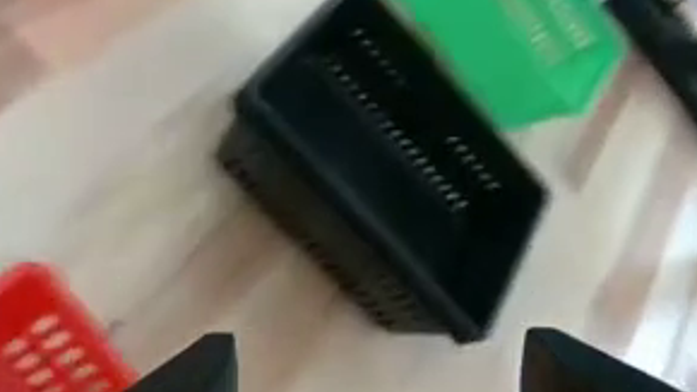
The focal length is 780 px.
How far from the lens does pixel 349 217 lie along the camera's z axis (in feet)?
1.127

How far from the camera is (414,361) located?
41.2cm

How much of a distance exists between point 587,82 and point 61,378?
0.386 m

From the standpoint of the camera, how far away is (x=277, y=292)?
374mm

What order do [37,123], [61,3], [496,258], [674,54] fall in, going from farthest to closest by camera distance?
[674,54] > [496,258] > [61,3] > [37,123]

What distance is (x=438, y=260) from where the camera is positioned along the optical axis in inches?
16.90

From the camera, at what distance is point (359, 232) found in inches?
13.63

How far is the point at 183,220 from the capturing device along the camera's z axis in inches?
14.03

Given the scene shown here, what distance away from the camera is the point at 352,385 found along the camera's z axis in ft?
1.248

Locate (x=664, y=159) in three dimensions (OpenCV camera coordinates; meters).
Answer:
(0.265, -0.030, 0.671)

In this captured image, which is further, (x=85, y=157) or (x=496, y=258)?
(x=496, y=258)

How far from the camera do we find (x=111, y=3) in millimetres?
377

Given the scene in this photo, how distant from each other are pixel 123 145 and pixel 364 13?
0.457 feet

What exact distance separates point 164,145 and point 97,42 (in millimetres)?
58

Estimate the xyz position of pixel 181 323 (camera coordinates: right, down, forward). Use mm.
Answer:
(-73, 56, 336)

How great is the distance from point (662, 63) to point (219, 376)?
2.336ft

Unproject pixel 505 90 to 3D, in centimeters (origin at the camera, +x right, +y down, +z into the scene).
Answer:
(10.0, -6.7, 50.7)

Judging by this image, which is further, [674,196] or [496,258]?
[674,196]

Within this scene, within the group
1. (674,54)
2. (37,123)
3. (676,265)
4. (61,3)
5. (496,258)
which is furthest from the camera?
(674,54)

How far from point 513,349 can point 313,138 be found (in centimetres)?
17.5

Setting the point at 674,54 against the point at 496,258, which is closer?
the point at 496,258

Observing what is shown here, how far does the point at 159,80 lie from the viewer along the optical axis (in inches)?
14.92

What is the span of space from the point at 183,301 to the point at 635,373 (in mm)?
273
